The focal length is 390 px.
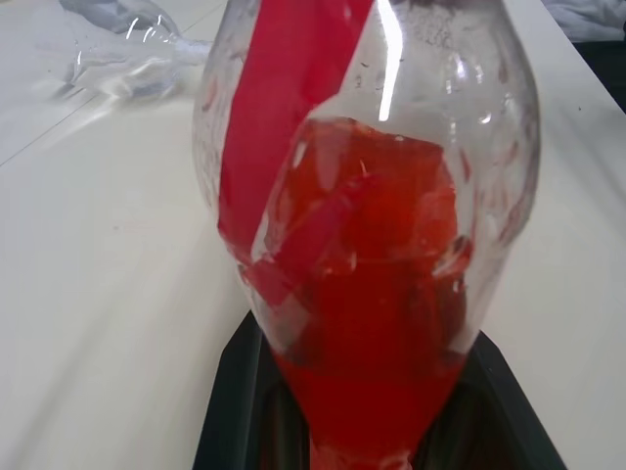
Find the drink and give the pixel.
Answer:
[371,323]

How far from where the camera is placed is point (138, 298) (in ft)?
0.593

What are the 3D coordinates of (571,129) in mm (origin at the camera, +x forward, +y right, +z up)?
(258, 172, 70)

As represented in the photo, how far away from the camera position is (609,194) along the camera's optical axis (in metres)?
0.220

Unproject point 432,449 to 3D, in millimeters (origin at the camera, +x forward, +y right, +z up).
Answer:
(68, 21, -38)

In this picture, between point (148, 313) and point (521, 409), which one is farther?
point (148, 313)

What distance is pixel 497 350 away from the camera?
71 millimetres

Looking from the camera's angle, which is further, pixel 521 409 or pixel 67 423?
pixel 67 423

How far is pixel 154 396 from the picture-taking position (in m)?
0.150

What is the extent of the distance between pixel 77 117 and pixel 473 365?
317mm

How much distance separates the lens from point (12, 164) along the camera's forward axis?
25.2 centimetres

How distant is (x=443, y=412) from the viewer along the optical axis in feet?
0.219

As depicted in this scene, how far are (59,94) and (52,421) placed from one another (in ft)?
0.851

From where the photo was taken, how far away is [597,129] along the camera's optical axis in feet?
0.851

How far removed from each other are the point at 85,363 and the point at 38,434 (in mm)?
28

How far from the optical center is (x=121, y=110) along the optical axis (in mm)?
285
